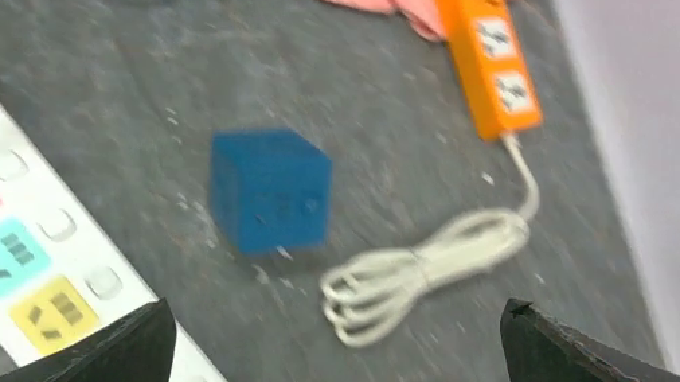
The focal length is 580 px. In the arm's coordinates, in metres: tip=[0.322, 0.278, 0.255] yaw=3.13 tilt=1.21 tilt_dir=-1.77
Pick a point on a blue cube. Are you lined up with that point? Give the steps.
Blue cube: at (269, 191)
Spot straight below the gripper: (171, 373)
Error right in the image ≈ 0.036 m
Error up in the image ≈ 0.100 m
Image right, in the arm's axes = (cos(yaw), sin(yaw)) = (cos(3.13), sin(3.13)) = (-1.000, 0.012)
Image up, in the arm's axes = (-sin(yaw), cos(yaw)) = (-0.012, -1.000)
Move = error right × image right + error up × image up = 0.036 × (-1.000, 0.012) + 0.100 × (-0.012, -1.000) = (-0.037, -0.100) m
Goal = tip + move = (0.322, 0.278) + (-0.037, -0.100) = (0.285, 0.178) m
Length of the move = √((-0.037)² + (-0.100)²) = 0.107 m
Lined up (within 0.02 m)? 0.107 ≥ 0.02, so no
